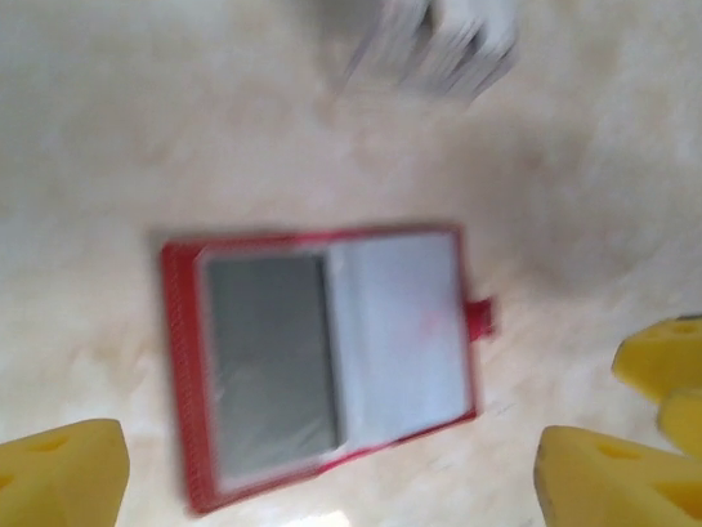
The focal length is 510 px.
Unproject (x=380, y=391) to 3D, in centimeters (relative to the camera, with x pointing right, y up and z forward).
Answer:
(1.4, -5.9, 23.5)

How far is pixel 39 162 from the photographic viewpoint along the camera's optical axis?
17.3cm

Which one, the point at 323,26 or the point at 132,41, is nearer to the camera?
the point at 132,41

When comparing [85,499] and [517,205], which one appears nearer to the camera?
[85,499]

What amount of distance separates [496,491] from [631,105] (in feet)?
0.997

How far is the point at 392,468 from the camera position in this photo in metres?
0.246

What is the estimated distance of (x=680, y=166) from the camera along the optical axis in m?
0.431

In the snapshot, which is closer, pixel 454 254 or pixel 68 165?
pixel 68 165

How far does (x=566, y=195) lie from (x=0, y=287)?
1.042 ft

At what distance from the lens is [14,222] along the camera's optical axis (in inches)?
6.58

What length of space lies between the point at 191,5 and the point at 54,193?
9.8 cm

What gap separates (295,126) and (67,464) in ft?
0.604

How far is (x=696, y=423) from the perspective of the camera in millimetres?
153

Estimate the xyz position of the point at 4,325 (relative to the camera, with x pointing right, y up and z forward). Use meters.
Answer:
(-0.116, -0.021, 0.163)

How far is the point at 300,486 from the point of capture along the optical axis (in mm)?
219

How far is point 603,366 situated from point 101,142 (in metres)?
0.331

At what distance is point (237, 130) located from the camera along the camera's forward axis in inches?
8.47

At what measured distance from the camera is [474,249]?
0.947 ft

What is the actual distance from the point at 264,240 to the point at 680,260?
0.364 metres

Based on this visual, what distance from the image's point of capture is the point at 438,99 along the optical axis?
282mm

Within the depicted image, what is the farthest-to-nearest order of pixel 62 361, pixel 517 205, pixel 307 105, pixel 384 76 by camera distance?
pixel 517 205 > pixel 384 76 > pixel 307 105 > pixel 62 361

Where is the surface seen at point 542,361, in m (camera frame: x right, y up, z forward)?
(0.117, -0.060, 0.313)

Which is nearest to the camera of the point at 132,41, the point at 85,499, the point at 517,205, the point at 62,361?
the point at 85,499
